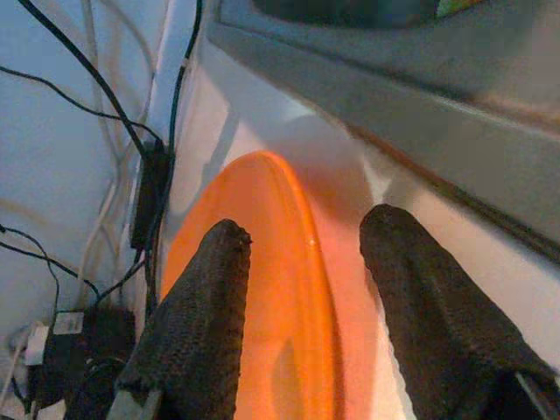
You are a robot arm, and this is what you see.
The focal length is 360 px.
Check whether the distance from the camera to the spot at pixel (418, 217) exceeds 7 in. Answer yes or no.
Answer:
No.
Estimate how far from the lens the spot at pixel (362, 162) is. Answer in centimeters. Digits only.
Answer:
12.6
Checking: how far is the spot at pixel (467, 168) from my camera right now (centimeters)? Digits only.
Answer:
8.8
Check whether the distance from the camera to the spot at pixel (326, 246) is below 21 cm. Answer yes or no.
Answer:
Yes.
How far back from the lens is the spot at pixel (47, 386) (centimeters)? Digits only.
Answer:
45.6
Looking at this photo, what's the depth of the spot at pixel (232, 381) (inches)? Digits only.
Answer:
2.9
